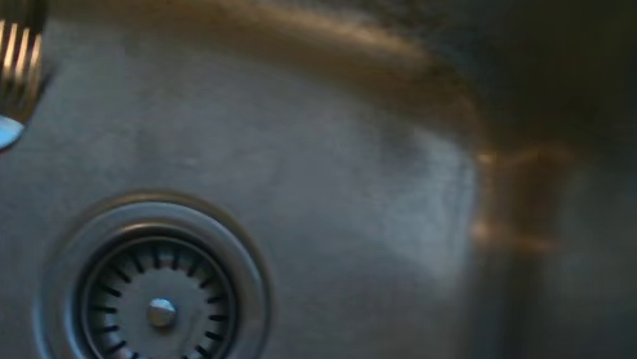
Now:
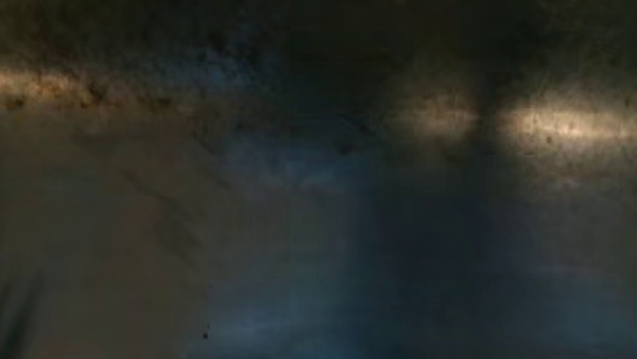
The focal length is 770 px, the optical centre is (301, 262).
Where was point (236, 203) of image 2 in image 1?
[167, 36]
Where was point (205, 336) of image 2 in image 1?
[141, 96]
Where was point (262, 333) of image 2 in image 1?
[168, 98]
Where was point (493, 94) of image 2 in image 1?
[288, 8]
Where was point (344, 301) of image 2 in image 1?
[209, 90]
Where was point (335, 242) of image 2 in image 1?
[209, 62]
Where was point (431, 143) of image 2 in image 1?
[259, 25]
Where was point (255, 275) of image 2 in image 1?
[170, 71]
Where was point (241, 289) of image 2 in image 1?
[162, 76]
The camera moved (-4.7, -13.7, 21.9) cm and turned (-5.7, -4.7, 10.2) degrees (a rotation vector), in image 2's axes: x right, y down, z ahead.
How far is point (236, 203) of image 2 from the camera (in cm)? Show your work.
Same point in image 1: (167, 36)
Lens distortion: small
With the camera's turn undone = (167, 36) rotated by (5.7, 4.7, -10.2) degrees = (182, -23)
Parallax in y = -23 - 203 = -226 px
Pixels from centre = -23 - 262 = -285 px
Depth = (focal length * move down - pixels from centre * move ahead) / parallax = (770 * (-13.7) - (-285) * 21.9) / (-226) = (-10549 - (-6241.5)) / (-226) = -4307.5 / (-226) = 19.1 cm
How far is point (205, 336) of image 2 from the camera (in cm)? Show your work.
Same point in image 1: (141, 96)
Lens distortion: small
With the camera's turn undone = (141, 96) rotated by (5.7, 4.7, -10.2) degrees = (169, 43)
Parallax in y = 43 - 336 = -293 px
Pixels from centre = 43 - 262 = -219 px
Depth = (focal length * move down - pixels from centre * move ahead) / parallax = (770 * (-13.7) - (-219) * 21.9) / (-293) = (-10549 - (-4796.1)) / (-293) = -5752.9 / (-293) = 19.6 cm
